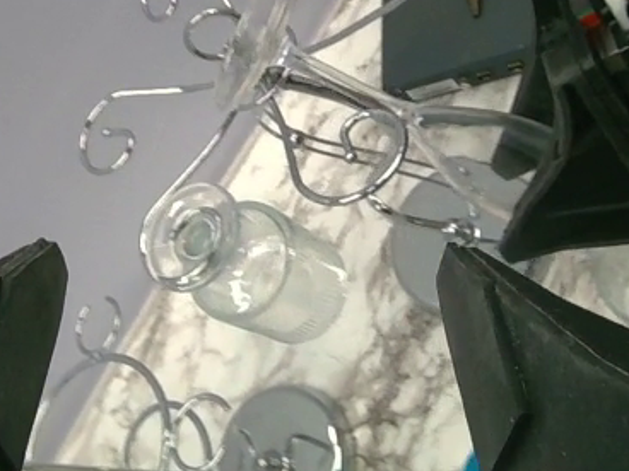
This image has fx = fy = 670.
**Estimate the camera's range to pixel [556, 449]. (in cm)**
9.4 cm

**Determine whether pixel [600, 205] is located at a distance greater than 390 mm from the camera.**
no

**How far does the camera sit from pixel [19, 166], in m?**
0.652 m

